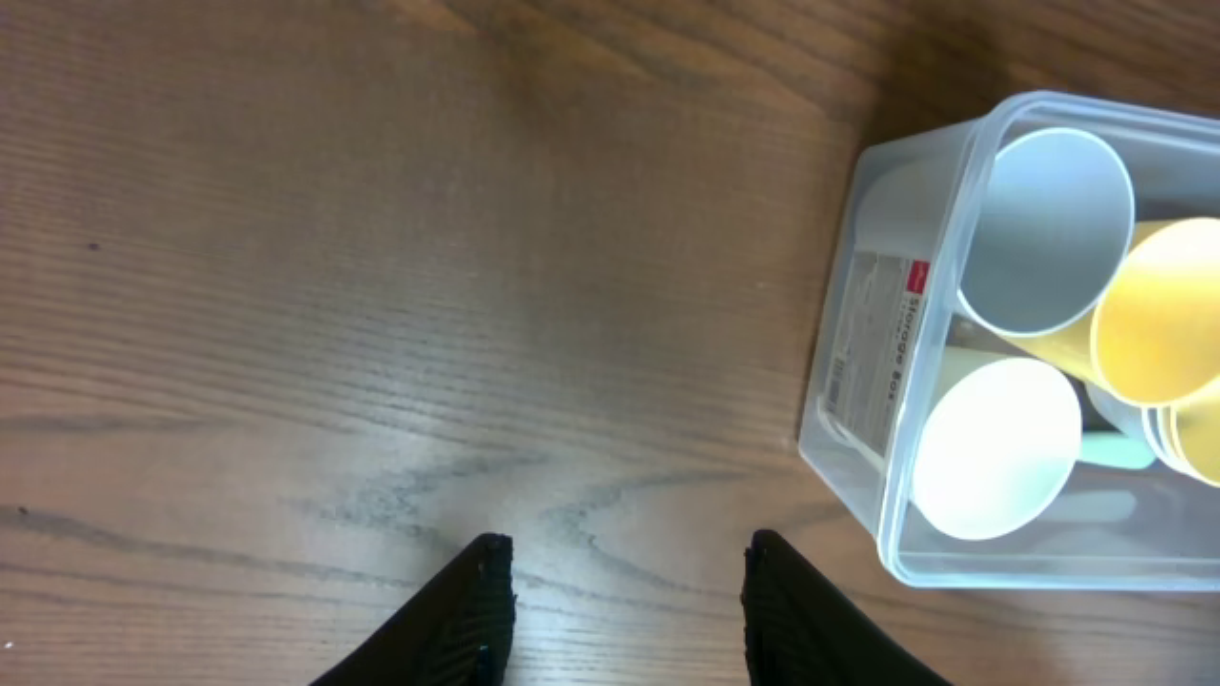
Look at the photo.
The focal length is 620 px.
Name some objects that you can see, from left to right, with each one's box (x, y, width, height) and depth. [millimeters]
1. clear plastic bin: [801, 91, 419, 500]; 392 mm
2. white cup: [854, 128, 280, 209]; 251 mm
3. white cup: [911, 347, 172, 194]; 246 mm
4. yellow cup: [1008, 217, 212, 189]; 257 mm
5. mint green plastic object: [1079, 433, 78, 38]; 343 mm

